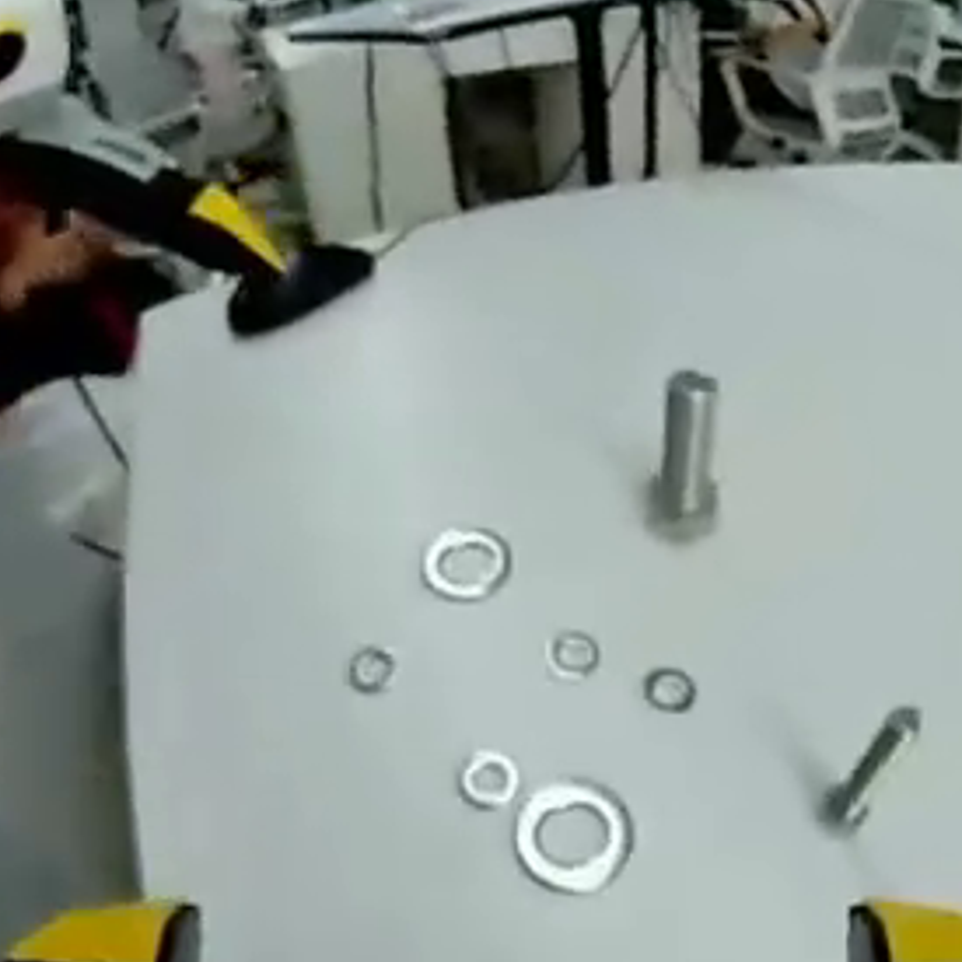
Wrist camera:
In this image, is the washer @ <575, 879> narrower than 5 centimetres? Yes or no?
Yes.
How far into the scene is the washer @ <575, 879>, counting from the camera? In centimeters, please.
Around 20.5 centimetres.
